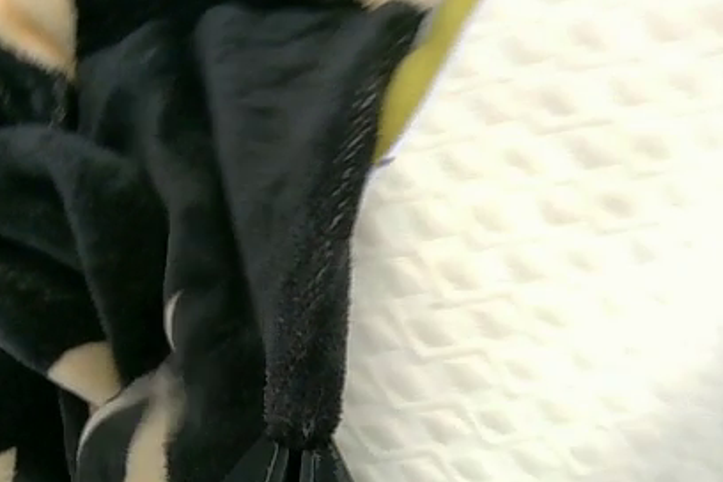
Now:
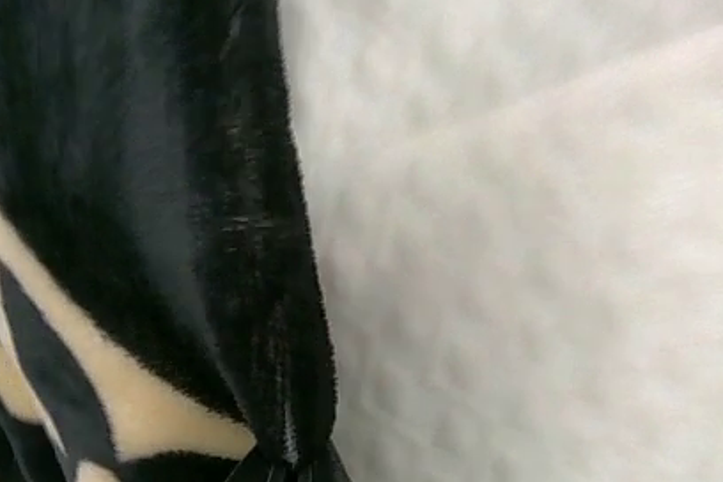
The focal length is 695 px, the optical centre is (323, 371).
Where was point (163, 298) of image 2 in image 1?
moved
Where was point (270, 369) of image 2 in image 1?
moved
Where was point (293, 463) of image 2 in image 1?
on the gripper
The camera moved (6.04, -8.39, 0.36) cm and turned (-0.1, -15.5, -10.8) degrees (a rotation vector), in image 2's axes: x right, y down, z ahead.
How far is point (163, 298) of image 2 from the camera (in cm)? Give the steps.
Same point in image 1: it moved, so can't triangulate
Depth ≈ 13.3 cm
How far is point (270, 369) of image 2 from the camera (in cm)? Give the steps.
Same point in image 1: it moved, so can't triangulate
Depth ≈ 12.8 cm
